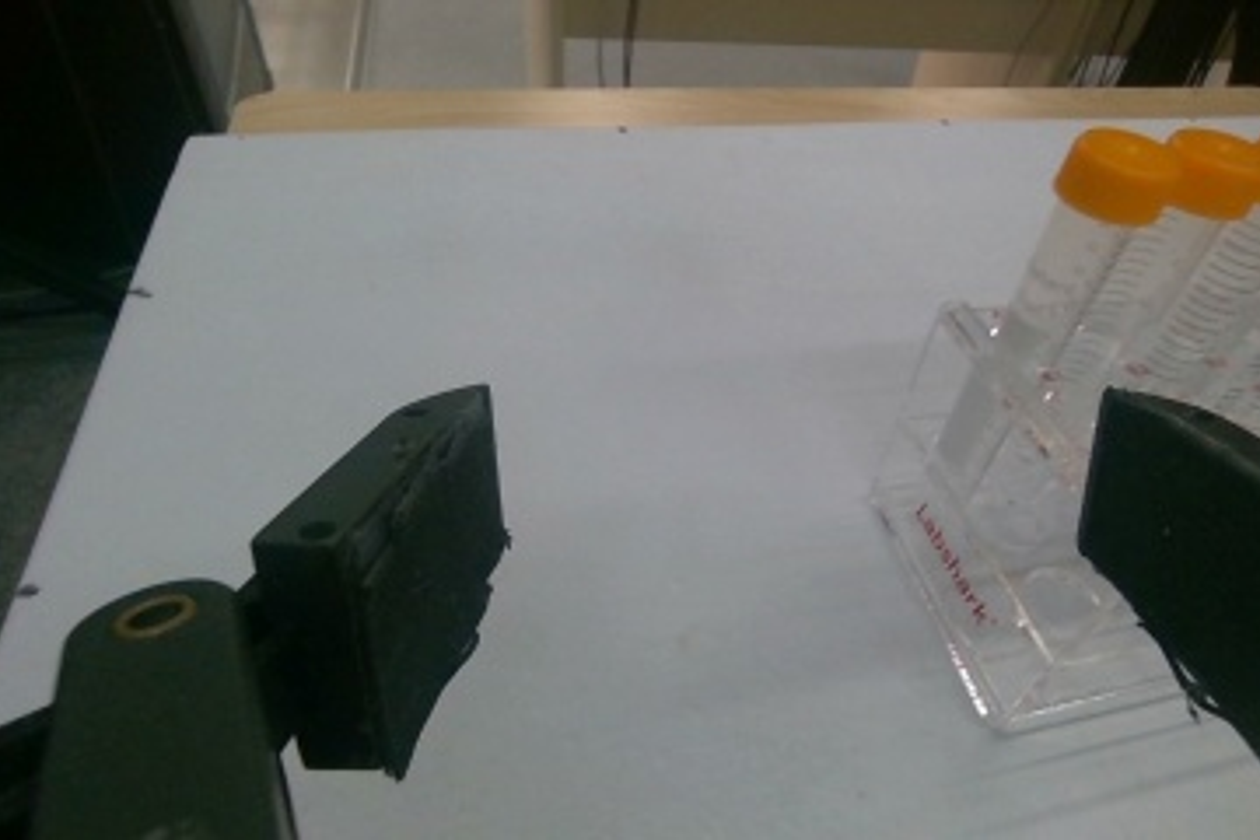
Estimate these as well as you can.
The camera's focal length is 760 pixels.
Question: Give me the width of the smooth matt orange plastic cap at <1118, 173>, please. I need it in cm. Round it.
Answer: around 2 cm

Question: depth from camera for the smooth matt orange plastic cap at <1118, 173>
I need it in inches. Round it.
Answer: around 6 in

